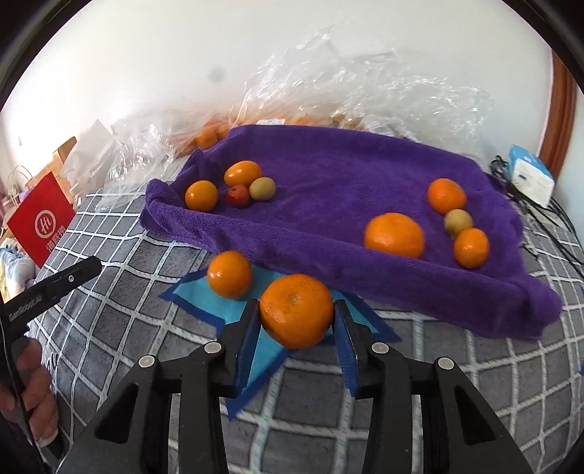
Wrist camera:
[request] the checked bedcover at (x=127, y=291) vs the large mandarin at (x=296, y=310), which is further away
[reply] the checked bedcover
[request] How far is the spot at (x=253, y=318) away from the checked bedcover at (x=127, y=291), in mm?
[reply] ~142 mm
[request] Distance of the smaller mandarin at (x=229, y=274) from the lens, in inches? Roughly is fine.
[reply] ~5 in
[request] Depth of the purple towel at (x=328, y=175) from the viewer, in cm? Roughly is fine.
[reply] ~24 cm
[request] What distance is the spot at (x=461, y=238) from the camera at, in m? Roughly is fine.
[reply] ~0.14 m
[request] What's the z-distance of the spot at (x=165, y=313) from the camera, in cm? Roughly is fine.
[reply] ~14 cm
